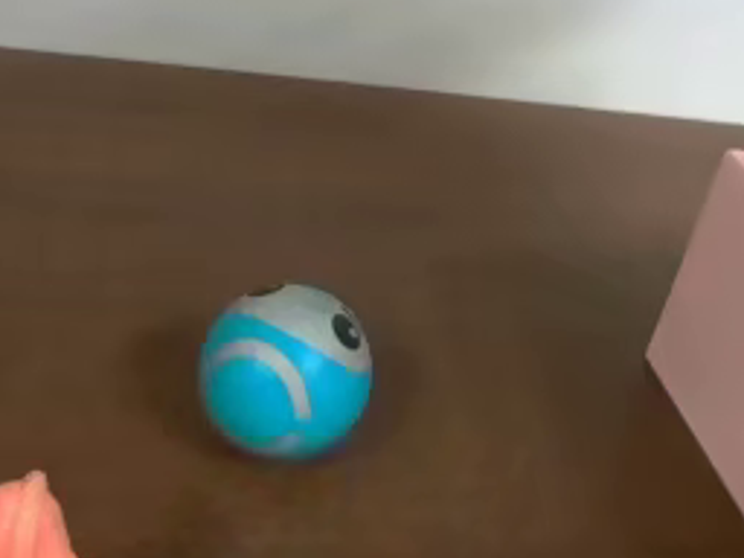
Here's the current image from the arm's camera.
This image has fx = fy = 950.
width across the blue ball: 55 mm
